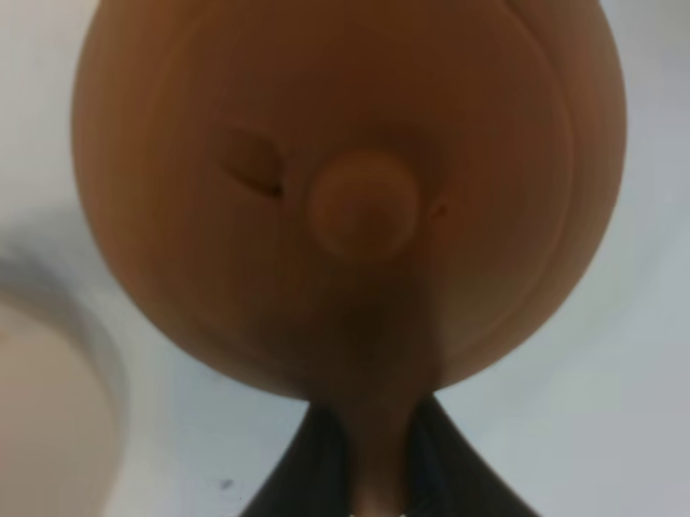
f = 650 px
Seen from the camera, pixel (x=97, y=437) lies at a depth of 20 cm.
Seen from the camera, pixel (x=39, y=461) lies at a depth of 19 cm.
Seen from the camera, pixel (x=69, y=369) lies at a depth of 19 cm.
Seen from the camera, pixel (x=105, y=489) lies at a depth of 20 cm.
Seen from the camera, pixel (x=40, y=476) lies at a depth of 19 cm.
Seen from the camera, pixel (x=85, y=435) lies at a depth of 19 cm.
